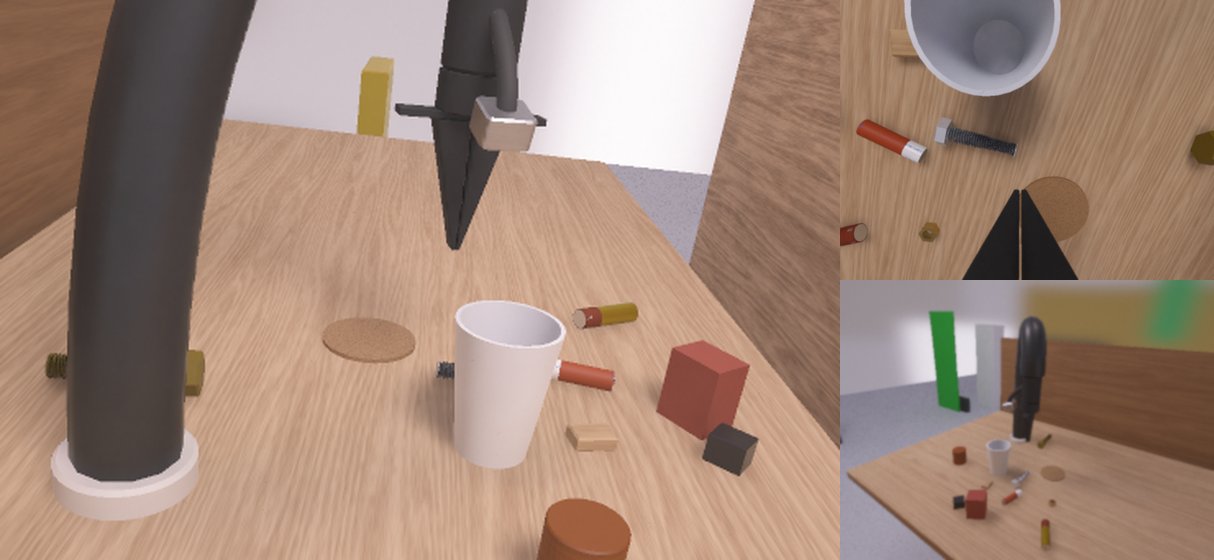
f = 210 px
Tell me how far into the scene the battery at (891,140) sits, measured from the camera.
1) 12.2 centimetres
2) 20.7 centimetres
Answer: 2
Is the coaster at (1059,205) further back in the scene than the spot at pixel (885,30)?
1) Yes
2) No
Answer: 1
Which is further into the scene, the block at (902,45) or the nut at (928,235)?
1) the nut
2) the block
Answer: 1
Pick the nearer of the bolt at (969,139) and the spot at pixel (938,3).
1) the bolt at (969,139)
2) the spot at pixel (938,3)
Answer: 2
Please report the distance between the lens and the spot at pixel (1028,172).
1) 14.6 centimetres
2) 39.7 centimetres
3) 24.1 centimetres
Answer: 3
